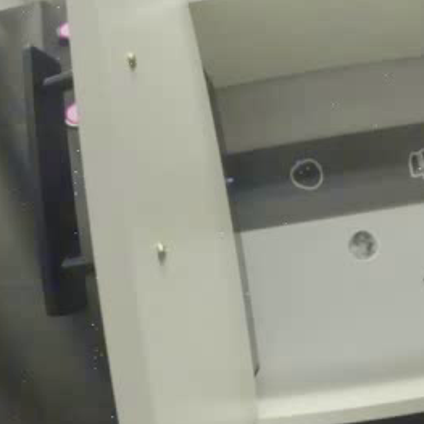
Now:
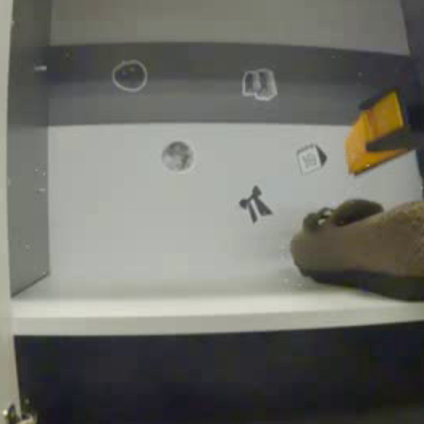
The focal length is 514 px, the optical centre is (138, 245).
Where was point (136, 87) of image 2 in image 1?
[314, 185]
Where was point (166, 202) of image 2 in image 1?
[359, 289]
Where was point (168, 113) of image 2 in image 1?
[347, 205]
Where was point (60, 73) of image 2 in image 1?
[243, 180]
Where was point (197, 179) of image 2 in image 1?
[382, 263]
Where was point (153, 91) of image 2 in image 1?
[331, 186]
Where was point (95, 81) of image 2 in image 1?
[276, 183]
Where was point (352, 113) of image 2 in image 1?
out of view
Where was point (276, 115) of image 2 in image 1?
out of view
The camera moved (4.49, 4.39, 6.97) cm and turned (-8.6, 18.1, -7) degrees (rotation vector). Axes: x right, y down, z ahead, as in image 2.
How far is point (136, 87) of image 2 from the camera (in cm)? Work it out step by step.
Same point in image 1: (314, 185)
Lens distortion: too large to triangulate
Depth ≈ 64.7 cm
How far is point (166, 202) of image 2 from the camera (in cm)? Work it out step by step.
Same point in image 1: (359, 289)
Lens distortion: too large to triangulate
Depth ≈ 65.5 cm
